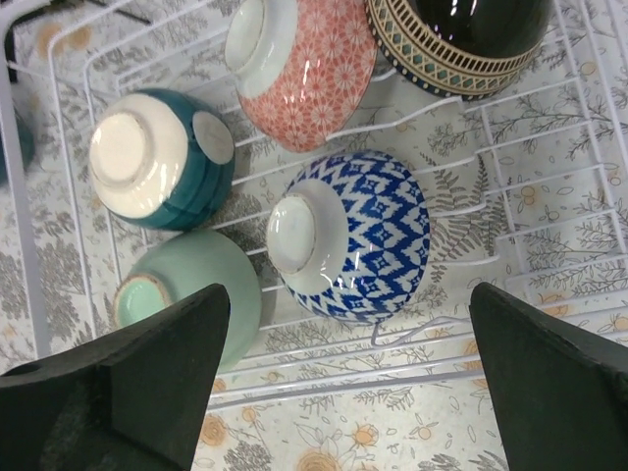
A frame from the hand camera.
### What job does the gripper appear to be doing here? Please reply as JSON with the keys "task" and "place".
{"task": "loading or unloading bowls", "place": "wire rack"}

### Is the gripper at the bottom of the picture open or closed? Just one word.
Open

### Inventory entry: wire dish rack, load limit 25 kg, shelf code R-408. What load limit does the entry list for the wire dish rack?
25 kg

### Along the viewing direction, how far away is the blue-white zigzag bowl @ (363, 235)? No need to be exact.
23 centimetres

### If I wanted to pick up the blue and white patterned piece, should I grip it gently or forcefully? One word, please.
Gently

